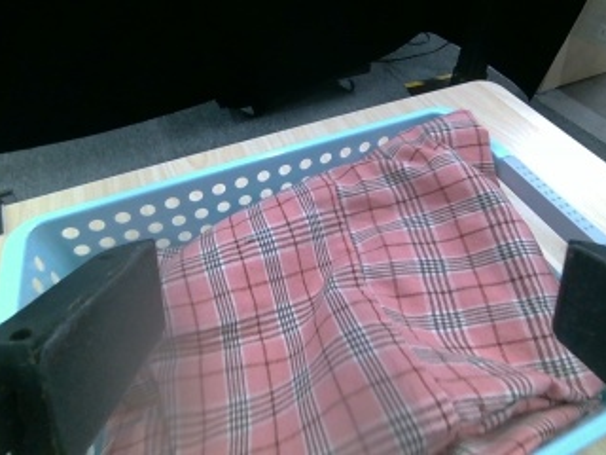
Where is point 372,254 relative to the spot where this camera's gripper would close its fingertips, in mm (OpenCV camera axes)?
(26, 9, 122)

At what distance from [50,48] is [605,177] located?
1.240 metres

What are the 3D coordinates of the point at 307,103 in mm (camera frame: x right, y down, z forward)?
(19, -467, 1549)

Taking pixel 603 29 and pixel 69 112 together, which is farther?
pixel 603 29

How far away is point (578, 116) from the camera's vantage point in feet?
4.995

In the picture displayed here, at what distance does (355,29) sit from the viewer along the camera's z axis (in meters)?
1.376

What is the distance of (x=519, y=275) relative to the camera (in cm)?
21.6

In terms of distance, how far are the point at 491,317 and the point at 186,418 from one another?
158 mm

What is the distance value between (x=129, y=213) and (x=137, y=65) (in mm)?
1110

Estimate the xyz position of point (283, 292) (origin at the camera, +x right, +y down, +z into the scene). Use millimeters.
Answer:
(-11, 36, 231)

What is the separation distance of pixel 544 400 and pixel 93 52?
1280 millimetres

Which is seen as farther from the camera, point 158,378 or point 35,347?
point 158,378

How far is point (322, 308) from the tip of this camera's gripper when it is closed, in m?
0.105

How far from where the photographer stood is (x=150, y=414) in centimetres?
21.7

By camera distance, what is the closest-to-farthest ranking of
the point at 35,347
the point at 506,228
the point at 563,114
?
the point at 35,347 → the point at 506,228 → the point at 563,114

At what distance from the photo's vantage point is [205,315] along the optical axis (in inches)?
8.39

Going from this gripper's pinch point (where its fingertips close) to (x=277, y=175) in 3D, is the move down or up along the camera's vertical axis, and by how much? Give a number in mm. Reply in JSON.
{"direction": "up", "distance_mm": 41}

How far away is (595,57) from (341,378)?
2.013m

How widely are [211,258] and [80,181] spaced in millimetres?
1315

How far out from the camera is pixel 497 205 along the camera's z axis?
0.230 m

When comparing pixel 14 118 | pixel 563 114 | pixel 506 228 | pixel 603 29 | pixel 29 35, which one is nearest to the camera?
pixel 506 228

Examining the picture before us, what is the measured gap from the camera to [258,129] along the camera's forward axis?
4.834 ft

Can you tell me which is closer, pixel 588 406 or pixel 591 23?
pixel 588 406

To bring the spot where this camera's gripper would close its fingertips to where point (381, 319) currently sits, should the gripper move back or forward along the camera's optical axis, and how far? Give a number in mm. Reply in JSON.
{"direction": "forward", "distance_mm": 83}

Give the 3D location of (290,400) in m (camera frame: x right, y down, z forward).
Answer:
(-0.005, 0.076, 0.180)

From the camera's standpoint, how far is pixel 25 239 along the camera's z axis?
0.751 ft

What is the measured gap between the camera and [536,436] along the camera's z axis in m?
0.159
